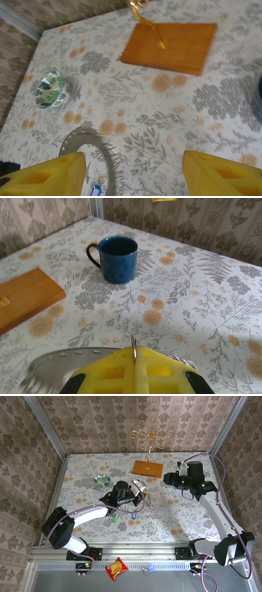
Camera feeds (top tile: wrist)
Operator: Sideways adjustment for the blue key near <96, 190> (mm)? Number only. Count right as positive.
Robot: -78
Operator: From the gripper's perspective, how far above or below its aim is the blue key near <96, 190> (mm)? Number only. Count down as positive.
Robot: 263
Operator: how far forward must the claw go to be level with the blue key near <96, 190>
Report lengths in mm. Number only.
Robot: 162
